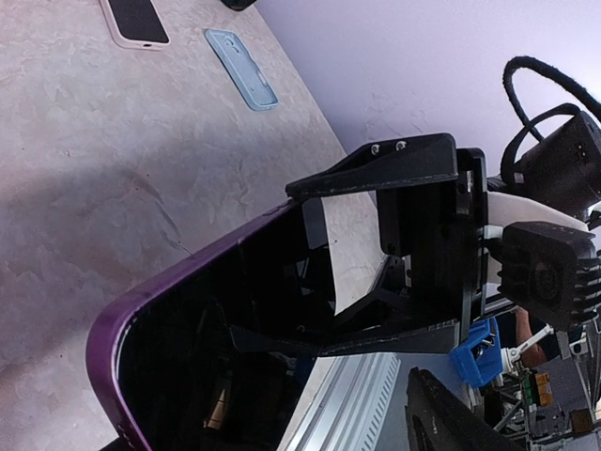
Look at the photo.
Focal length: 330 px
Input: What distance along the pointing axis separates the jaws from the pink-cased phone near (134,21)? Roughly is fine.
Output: About 30 cm.
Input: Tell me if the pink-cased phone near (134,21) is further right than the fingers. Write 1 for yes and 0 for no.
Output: 0
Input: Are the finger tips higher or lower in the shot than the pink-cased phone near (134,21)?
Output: Lower.
